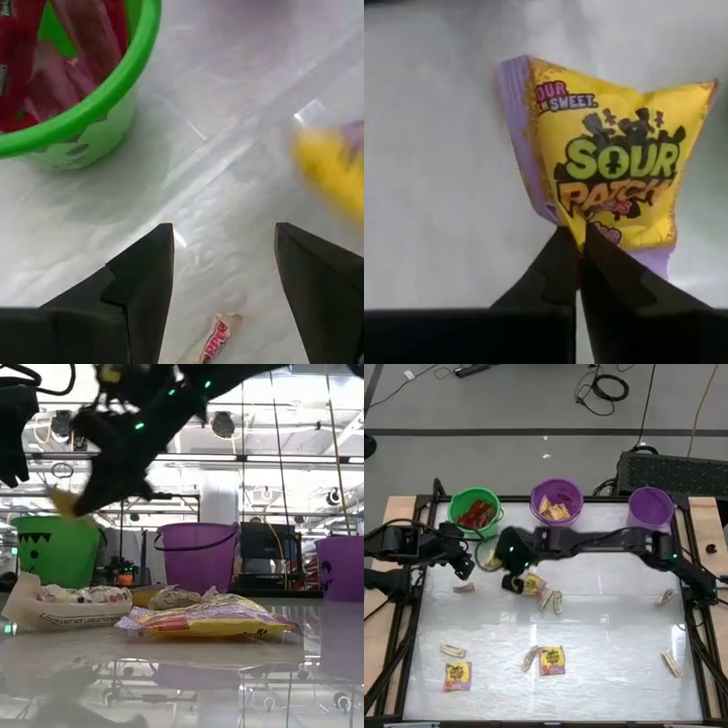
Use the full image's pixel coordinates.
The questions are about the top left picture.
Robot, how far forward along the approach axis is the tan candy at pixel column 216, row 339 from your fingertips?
To be level with the tan candy at pixel column 216, row 339, the gripper must still advance 8.7 cm.

